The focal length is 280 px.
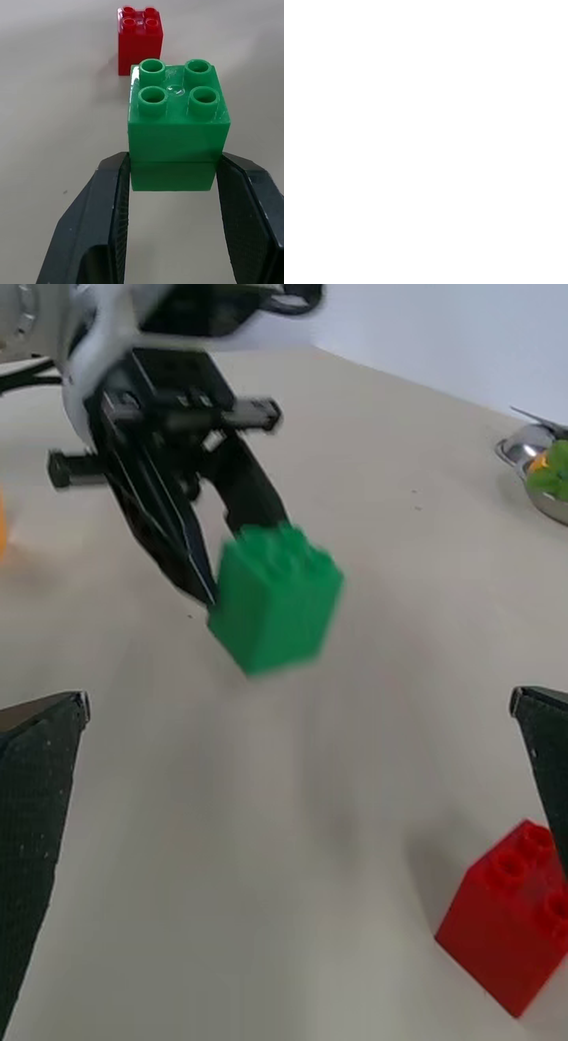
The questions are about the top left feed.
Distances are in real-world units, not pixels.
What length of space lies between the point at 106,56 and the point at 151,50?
49 millimetres

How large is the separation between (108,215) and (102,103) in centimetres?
15.5

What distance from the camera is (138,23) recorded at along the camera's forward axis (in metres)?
0.209

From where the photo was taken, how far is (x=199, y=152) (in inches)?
3.59

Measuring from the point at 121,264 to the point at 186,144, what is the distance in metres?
0.041

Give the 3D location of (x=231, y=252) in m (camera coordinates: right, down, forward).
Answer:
(0.026, 0.031, 0.078)

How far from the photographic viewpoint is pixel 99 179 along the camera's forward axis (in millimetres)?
74

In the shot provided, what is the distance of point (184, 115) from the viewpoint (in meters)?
0.086

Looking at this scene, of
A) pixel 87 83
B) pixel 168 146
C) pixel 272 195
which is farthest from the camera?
pixel 87 83

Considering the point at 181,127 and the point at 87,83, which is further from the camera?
the point at 87,83

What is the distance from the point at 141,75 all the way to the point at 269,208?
58mm

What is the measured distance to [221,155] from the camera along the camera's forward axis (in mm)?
93

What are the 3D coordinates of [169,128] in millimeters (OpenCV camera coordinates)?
(9, -4, 86)

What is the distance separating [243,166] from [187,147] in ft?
0.064

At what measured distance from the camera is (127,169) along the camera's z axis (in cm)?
9.2

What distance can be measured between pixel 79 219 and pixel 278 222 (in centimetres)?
4.4

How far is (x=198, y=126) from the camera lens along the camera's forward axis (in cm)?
8.4

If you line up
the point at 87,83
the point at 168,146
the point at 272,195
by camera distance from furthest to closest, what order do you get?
the point at 87,83, the point at 168,146, the point at 272,195

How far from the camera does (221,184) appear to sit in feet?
0.297

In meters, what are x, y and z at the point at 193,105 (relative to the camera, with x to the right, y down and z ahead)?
(0.015, -0.011, 0.083)

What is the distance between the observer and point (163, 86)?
9.6 centimetres

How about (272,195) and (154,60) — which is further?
(154,60)
